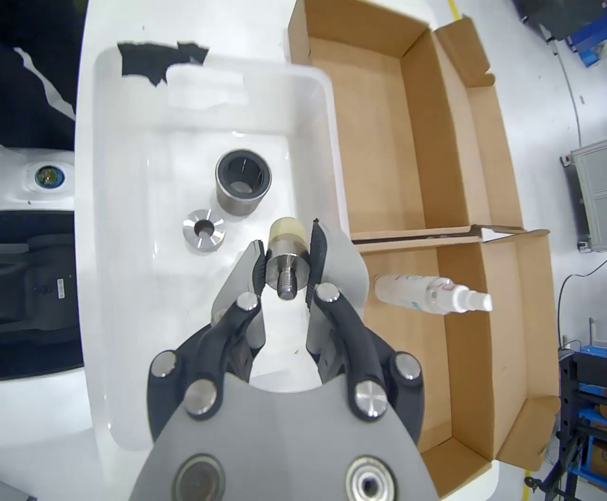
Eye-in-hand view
The silver slotted disc near column 204, row 230 — depth (centimeters)? No need to be exact. Number only.
Answer:
22
From the camera, how far is the black cylindrical sleeve near column 242, row 182 (centimeters)? No need to be exact. Number only.
Answer:
25
How much distance separates the camera from the white spray bottle near column 426, row 294 (centimeters)? No need to be exact. Number only.
Answer:
23
What is the depth value of the white bin near column 126, row 265 (centimeters)? No need to be exact. Number only.
Answer:
22
Distance from camera to point column 372, row 219: does it exceed 80 cm? Reply YES or NO.
Answer:
NO
Depth of the cream cap near column 284, row 256 from the viewer (centimeters)? No need to be exact. Number only.
Answer:
11
